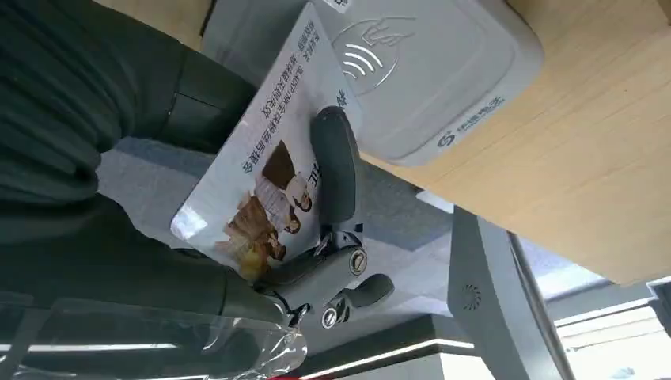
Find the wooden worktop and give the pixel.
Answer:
(586, 183)

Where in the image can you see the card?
[270, 166]

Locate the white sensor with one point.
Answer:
[427, 70]

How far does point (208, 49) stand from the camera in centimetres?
12.7

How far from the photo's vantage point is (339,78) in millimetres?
136

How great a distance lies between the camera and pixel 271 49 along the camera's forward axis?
0.426ft
